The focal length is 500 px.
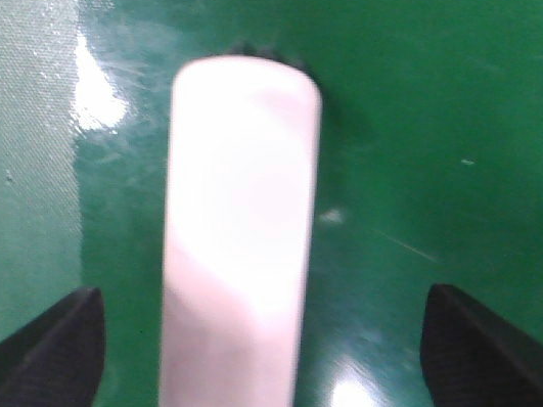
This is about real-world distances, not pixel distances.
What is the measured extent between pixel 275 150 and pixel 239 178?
0.040ft

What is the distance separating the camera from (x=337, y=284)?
0.669ft

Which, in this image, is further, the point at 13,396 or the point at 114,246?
the point at 114,246

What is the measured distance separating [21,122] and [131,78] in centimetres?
4.3

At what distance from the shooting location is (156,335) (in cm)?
20.5

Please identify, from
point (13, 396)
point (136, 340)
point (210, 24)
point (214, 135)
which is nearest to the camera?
point (13, 396)

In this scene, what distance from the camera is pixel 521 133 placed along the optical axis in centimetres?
19.2

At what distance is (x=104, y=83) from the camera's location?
7.07 inches

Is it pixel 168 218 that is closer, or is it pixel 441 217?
pixel 168 218

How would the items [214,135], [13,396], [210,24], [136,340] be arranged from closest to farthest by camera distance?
[13,396] < [214,135] < [210,24] < [136,340]

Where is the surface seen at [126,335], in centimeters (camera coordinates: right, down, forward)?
(-5.8, 5.3, 20.4)

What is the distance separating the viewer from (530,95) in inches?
7.47

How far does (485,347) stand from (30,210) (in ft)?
0.534

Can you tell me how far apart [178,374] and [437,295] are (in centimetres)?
7.6

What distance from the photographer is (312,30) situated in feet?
0.599

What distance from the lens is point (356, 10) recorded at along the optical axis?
0.598ft

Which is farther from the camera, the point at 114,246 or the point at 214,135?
the point at 114,246

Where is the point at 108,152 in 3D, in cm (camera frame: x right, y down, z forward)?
(-5.9, -1.8, 18.3)

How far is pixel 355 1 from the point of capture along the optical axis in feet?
0.596

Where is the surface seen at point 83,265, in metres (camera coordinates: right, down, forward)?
(-0.073, 0.024, 0.196)

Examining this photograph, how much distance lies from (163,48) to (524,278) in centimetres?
16.5

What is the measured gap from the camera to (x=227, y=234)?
0.452ft
